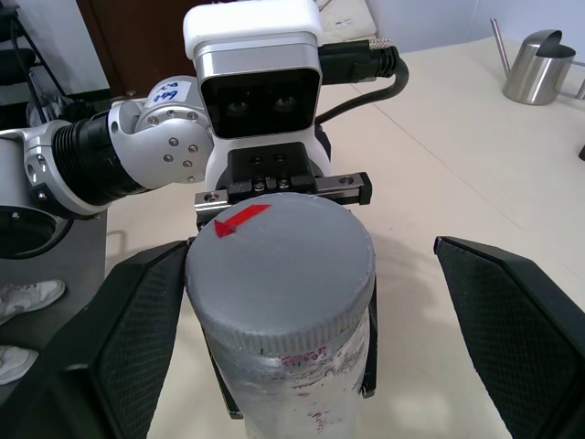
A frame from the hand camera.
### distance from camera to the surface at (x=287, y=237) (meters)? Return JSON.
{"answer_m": 0.099}

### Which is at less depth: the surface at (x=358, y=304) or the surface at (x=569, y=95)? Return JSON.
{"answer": "surface at (x=358, y=304)"}

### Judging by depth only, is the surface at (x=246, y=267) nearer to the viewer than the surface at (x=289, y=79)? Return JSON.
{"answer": true}

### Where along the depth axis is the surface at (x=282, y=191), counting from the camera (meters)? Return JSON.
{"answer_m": 0.150}

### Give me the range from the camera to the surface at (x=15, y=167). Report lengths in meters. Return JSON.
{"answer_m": 0.235}

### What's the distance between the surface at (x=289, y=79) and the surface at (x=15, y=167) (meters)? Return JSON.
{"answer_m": 0.204}

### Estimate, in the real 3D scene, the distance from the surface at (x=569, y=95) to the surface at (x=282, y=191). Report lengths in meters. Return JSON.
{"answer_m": 0.669}

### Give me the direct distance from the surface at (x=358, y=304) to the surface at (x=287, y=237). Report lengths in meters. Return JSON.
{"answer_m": 0.027}

